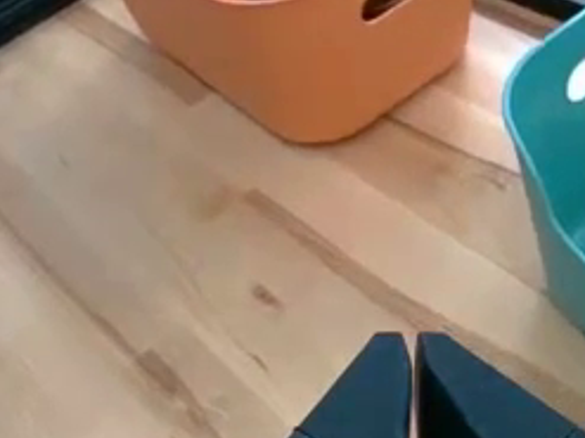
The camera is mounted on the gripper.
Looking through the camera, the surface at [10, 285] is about 467 mm away.
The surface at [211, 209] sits 468 mm from the camera.
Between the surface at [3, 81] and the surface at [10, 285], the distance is 214 mm.
